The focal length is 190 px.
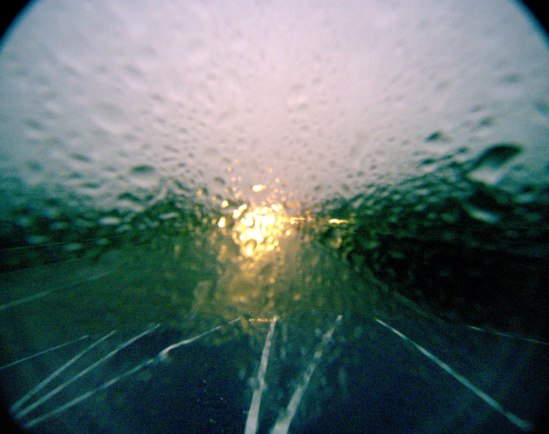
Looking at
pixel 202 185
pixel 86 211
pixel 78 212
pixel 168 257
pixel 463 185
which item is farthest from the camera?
pixel 86 211

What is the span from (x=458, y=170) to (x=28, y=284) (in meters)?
36.0

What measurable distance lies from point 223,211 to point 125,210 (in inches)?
1123

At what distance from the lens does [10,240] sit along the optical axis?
34.7 m

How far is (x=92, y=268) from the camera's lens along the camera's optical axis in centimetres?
734

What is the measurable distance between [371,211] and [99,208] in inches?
2904

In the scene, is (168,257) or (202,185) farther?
(202,185)

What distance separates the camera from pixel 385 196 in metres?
36.6

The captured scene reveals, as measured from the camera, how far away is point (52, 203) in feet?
140

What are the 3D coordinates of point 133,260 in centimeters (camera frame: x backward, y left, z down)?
(-861, 637, 183)

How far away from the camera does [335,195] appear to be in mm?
64253

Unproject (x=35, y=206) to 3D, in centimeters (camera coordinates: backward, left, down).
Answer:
(-3986, 4972, -269)

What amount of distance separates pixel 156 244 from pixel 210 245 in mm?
4722

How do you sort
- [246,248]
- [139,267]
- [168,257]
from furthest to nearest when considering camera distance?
1. [246,248]
2. [168,257]
3. [139,267]

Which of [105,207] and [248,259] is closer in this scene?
[248,259]

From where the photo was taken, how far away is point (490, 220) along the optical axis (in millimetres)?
18492

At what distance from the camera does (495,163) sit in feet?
67.0

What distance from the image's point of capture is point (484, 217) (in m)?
20.2

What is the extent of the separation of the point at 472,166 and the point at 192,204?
37.3 meters

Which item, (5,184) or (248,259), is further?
(5,184)

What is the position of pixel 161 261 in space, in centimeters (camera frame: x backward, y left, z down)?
(-798, 473, 176)

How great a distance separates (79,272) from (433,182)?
35.1 metres

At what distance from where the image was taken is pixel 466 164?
25.8 metres
